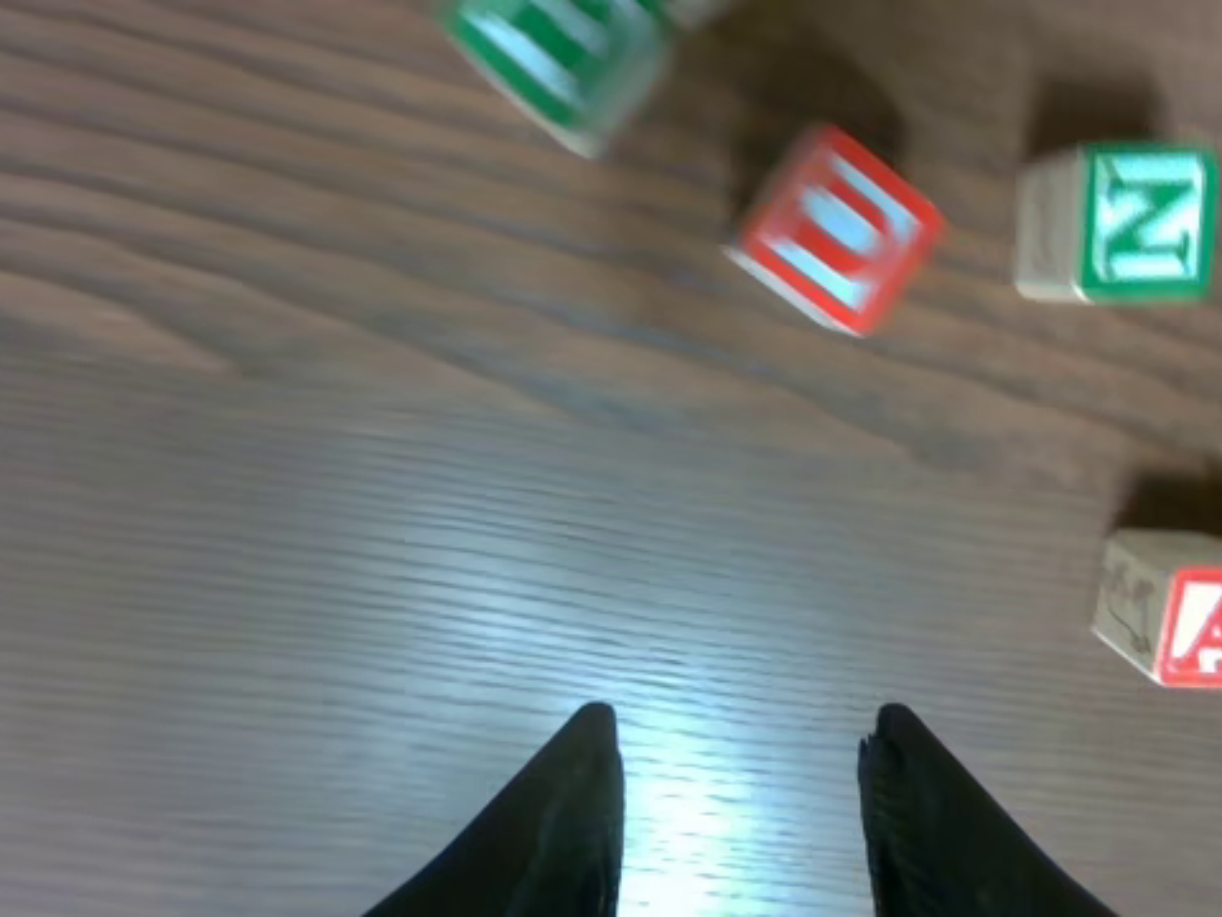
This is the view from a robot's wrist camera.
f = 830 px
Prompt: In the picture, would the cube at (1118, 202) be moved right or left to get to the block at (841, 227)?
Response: left

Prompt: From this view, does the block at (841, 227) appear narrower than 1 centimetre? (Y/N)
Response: N

